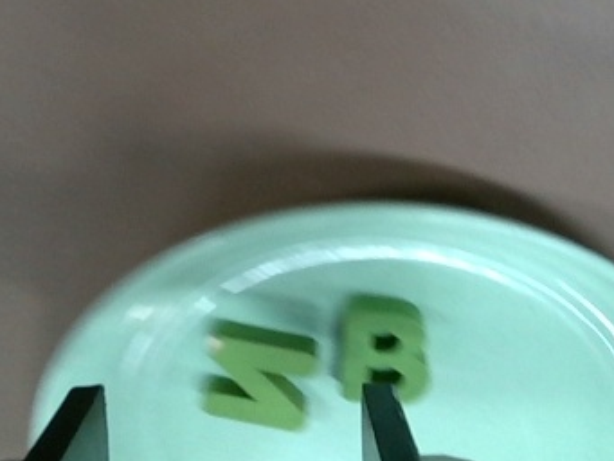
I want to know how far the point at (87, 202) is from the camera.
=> about 18.7 centimeters
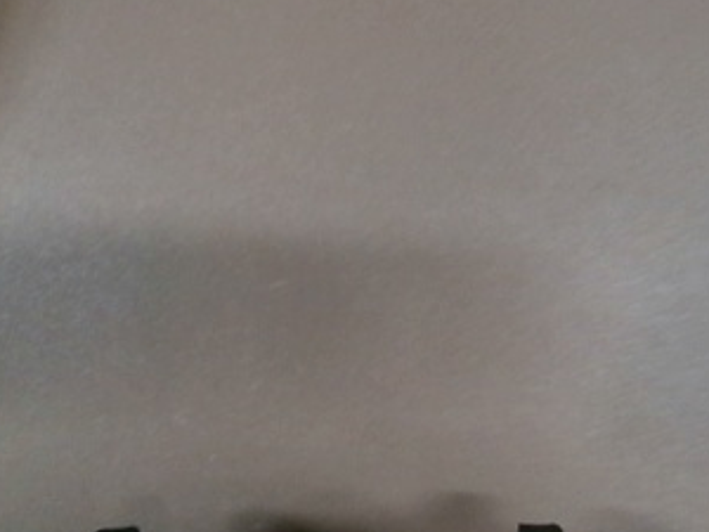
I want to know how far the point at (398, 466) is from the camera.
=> about 17.6 centimeters
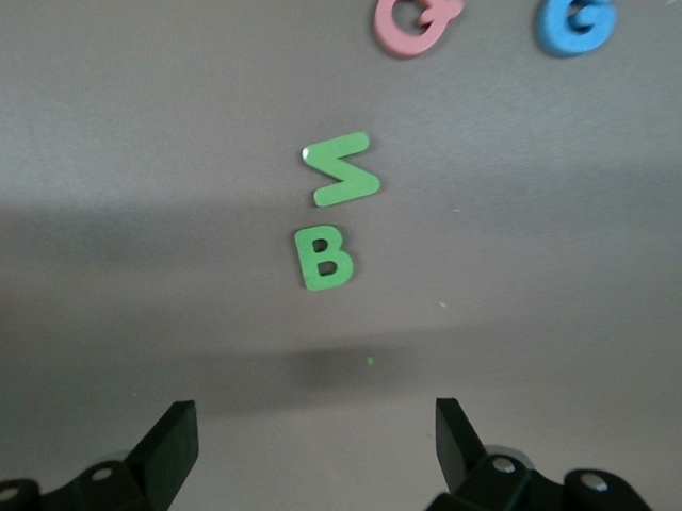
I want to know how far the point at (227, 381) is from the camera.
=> about 21.6 centimeters
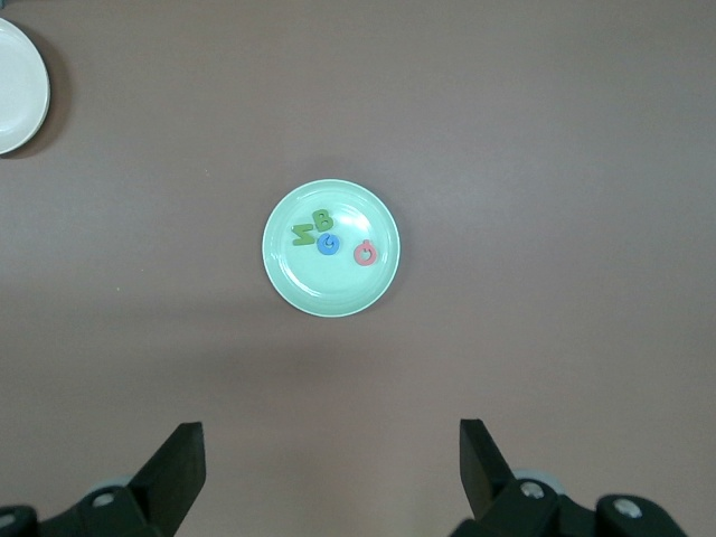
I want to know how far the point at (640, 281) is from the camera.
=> about 64.0 centimeters
